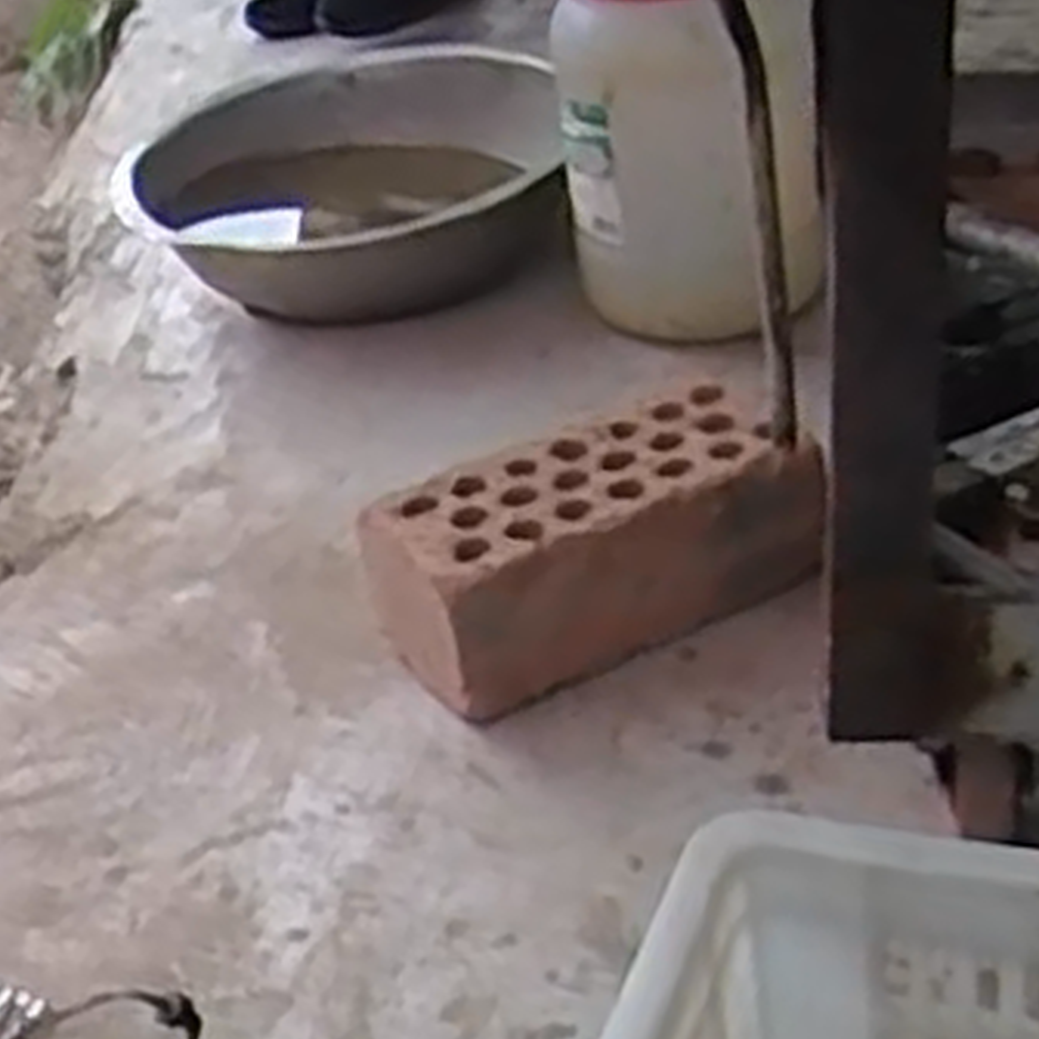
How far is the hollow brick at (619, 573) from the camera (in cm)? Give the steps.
Opposite edges: (381, 632), (816, 444)
True size ~ 25.7 cm
Apparent size = sqrt((816 - 381)**2 + (632 - 444)**2) = 474 px
Focal length ~ 1770 px
Distance from the camera = focal length * true size / apparent size = 1770 * 25.7 / 474 = 96.0 cm
